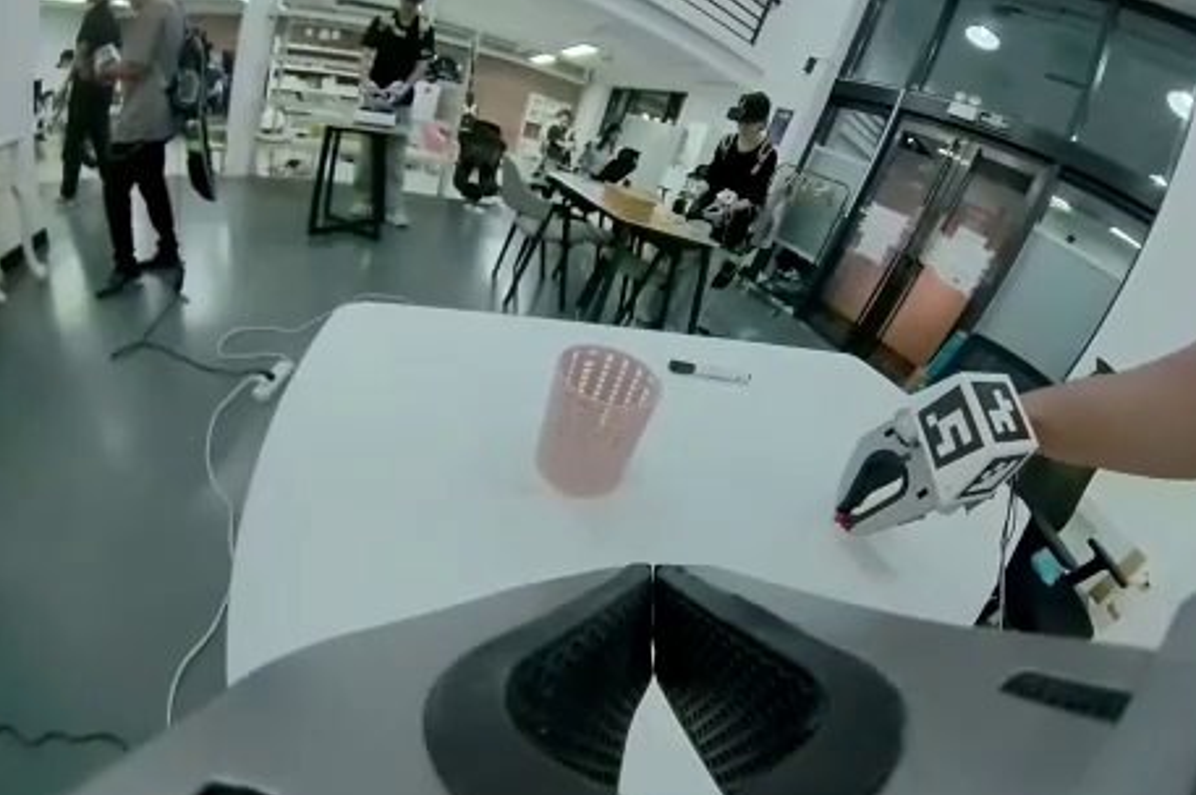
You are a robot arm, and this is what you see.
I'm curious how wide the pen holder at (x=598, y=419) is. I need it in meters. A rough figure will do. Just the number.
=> 0.08
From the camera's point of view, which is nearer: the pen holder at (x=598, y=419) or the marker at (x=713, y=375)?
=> pen holder
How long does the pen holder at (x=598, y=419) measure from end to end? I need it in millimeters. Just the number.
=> 129
